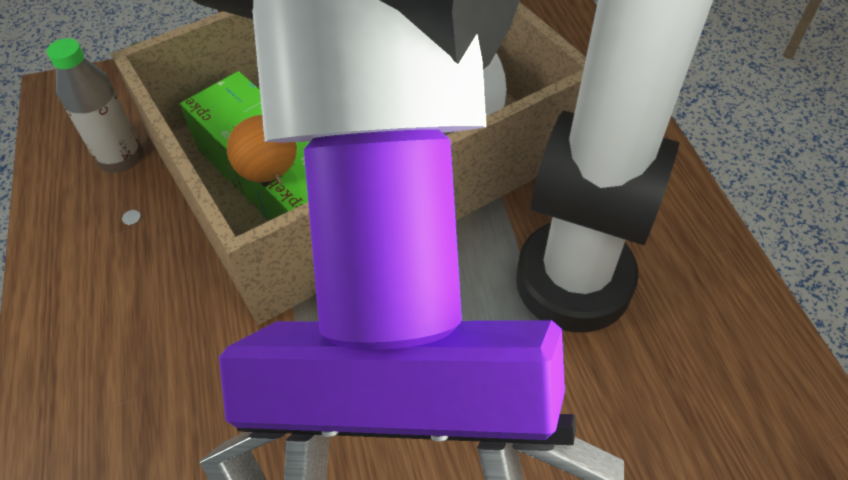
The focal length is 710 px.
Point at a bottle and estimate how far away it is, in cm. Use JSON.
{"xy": [94, 108], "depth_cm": 72.3}
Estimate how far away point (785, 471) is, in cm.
59.1
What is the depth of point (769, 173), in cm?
175.3
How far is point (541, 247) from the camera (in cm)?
68.4
